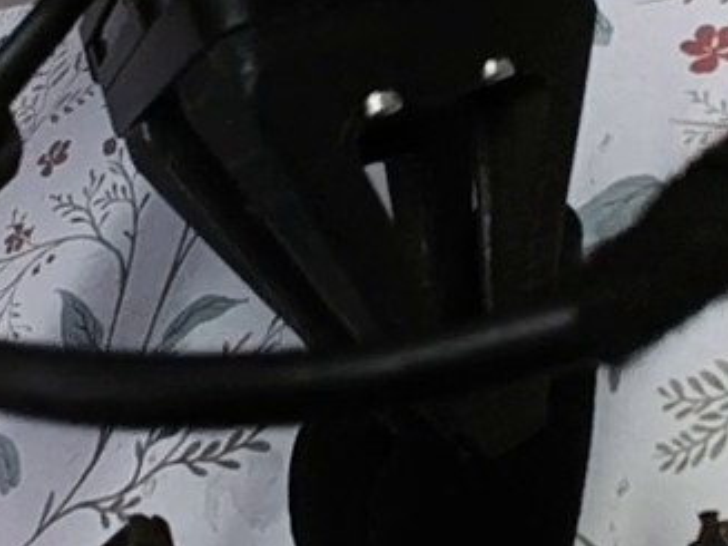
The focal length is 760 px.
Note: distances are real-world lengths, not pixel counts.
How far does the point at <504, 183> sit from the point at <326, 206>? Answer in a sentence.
The distance is about 0.036 m.
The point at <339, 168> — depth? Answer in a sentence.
Its depth is about 0.096 m.
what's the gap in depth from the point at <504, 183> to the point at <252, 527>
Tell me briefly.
Around 0.042 m, I think.
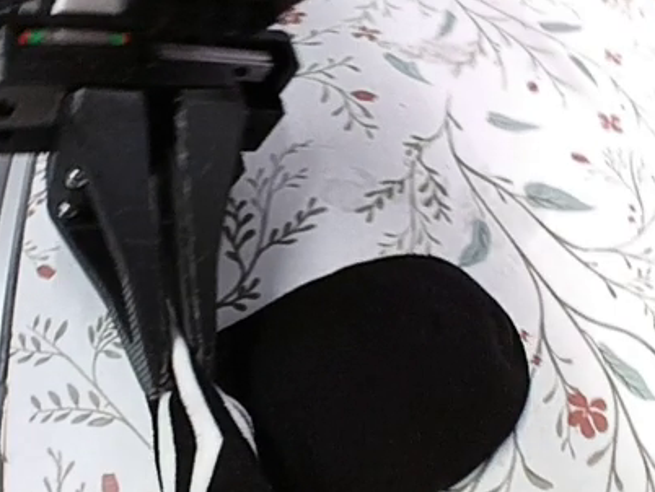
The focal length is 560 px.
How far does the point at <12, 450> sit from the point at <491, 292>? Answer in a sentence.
The distance is about 0.167 m.
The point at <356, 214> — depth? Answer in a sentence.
Its depth is about 0.205 m.
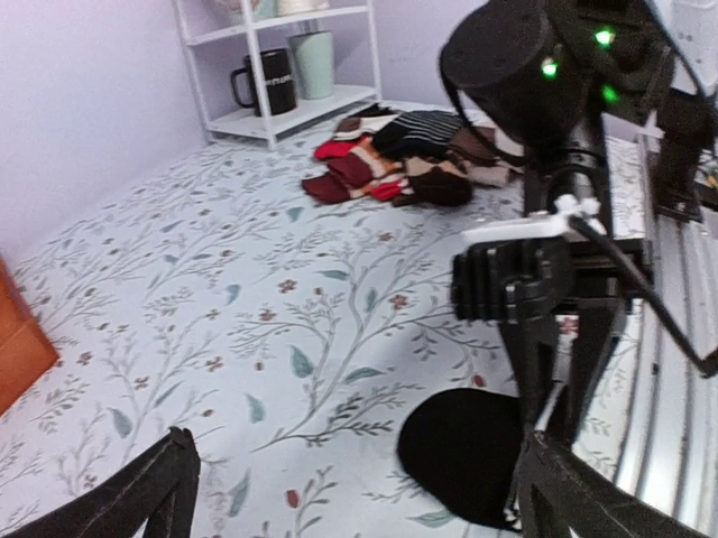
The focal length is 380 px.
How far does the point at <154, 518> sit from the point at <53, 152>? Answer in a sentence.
The distance is about 0.628 m.
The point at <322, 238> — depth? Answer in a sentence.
Its depth is about 0.370 m.
